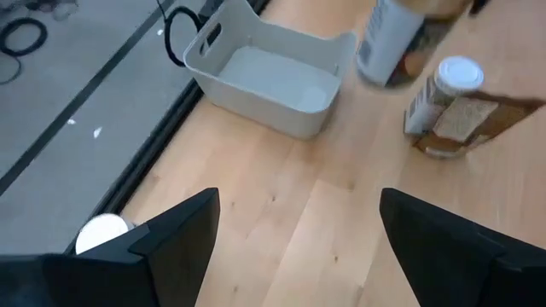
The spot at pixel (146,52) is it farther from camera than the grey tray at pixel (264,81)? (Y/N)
Y

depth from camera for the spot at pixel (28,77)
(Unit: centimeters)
155.3 cm

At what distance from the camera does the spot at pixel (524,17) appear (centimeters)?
45.5 cm

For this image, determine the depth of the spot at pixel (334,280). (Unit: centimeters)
30.4 cm

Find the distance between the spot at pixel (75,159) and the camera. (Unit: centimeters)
132.4 cm

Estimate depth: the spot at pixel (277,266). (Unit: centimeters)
31.2 cm

